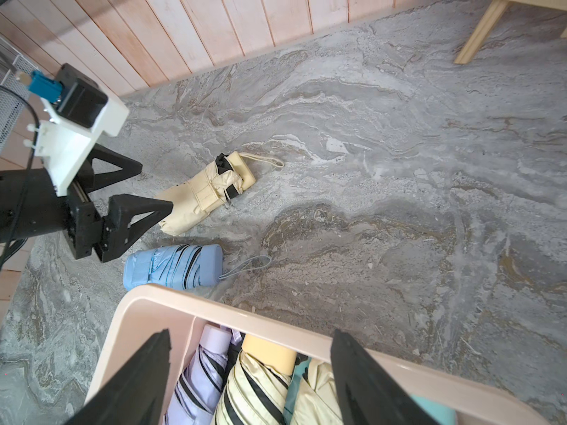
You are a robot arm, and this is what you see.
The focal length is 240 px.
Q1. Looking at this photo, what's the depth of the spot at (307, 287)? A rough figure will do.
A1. Its depth is about 31 centimetres.

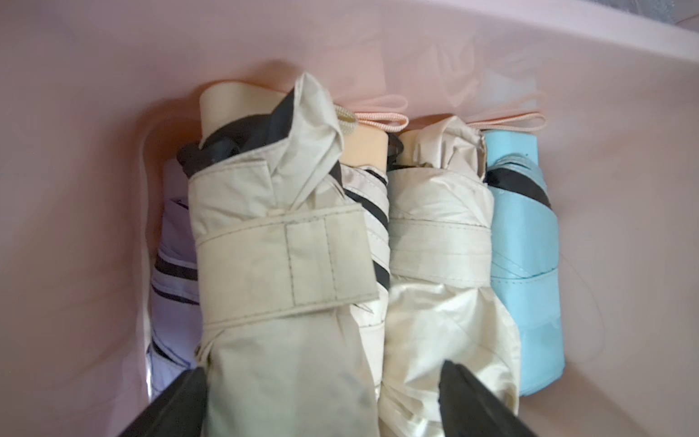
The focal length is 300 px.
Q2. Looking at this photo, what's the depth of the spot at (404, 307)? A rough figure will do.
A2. Its depth is about 16 centimetres.

